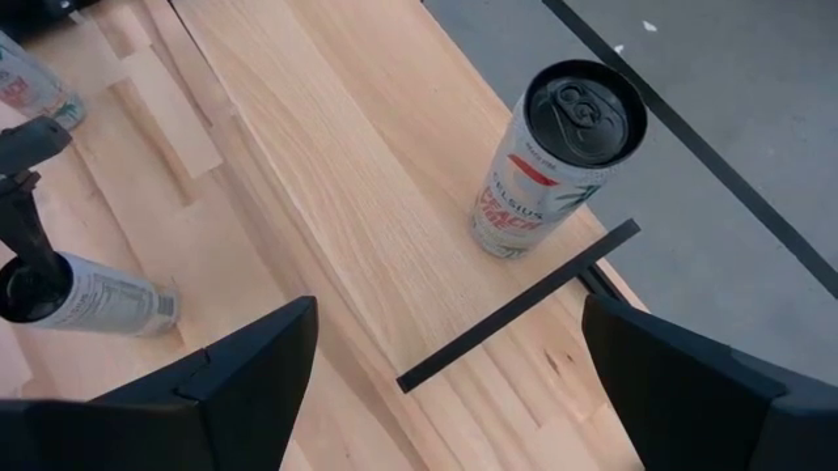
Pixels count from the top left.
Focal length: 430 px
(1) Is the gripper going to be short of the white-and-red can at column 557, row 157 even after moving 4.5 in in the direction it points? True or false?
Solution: False
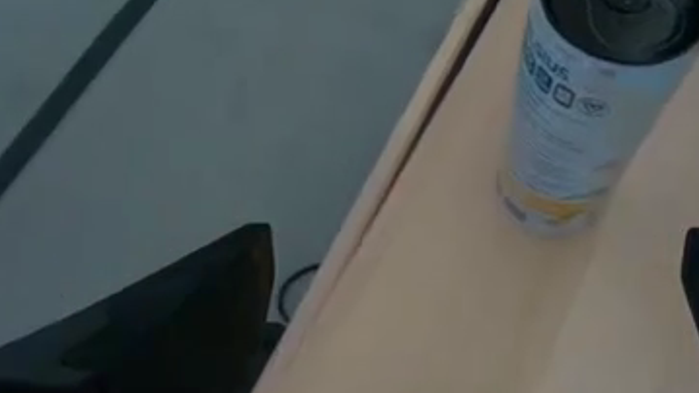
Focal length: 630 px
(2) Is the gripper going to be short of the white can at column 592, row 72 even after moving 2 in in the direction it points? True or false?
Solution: True
